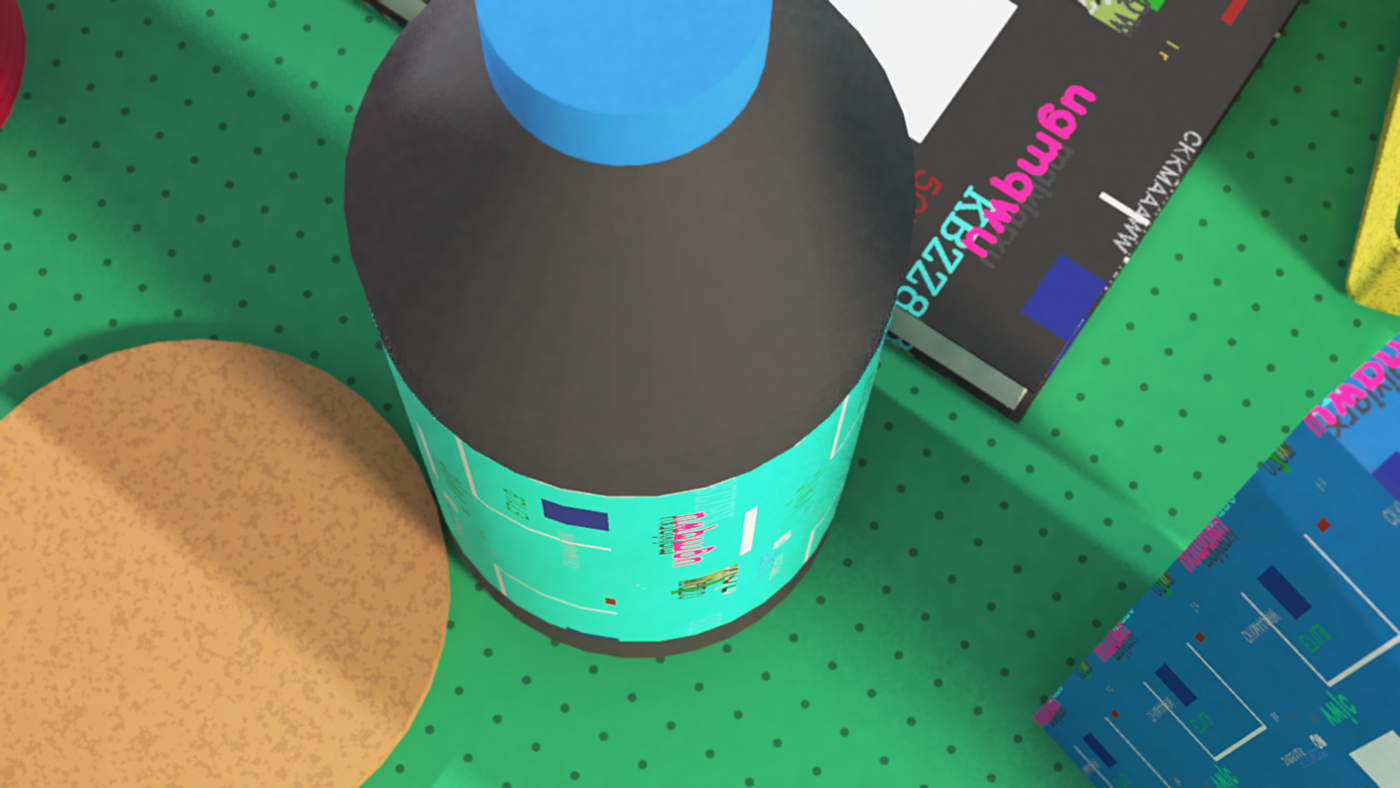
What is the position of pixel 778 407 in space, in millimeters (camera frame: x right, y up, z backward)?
(9, -2, -279)

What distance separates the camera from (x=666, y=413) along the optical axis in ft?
0.901

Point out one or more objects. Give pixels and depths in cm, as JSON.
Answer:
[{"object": "bottle", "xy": [633, 294], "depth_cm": 26.2}]

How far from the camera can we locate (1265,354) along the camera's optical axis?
416 millimetres

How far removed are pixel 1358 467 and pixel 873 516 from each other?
18.4 centimetres

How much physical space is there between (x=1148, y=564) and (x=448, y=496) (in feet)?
0.417

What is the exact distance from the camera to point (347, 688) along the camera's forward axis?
0.392 meters

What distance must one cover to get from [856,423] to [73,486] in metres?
0.146

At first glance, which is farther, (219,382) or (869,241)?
(219,382)

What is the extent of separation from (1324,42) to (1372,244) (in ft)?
0.161

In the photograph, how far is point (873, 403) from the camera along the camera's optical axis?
412 mm

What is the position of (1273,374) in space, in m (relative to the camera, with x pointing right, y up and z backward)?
(0.100, 0.003, -0.415)

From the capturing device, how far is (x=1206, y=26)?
0.413 m

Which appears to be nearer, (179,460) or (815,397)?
(815,397)

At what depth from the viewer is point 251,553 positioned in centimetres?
39.8

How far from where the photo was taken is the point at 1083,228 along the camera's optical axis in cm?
40.1

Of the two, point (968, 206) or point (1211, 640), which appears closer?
point (1211, 640)

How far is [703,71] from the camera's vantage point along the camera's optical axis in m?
0.234
